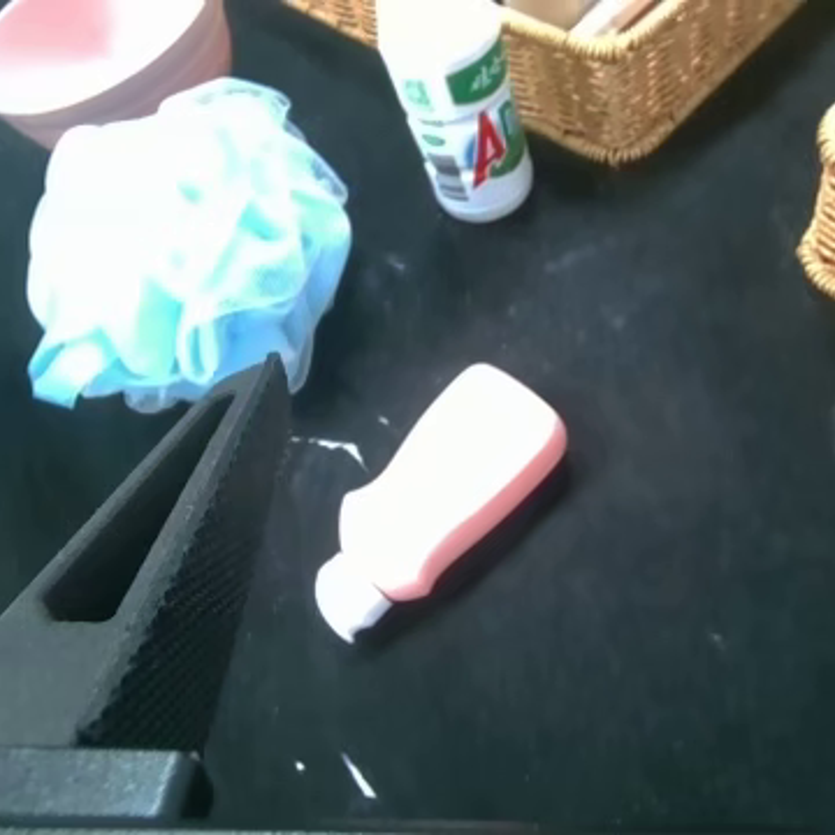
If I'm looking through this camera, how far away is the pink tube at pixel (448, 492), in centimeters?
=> 28.6 cm.
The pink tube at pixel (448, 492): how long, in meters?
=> 0.115 m.
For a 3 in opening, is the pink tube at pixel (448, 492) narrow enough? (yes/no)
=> Yes.
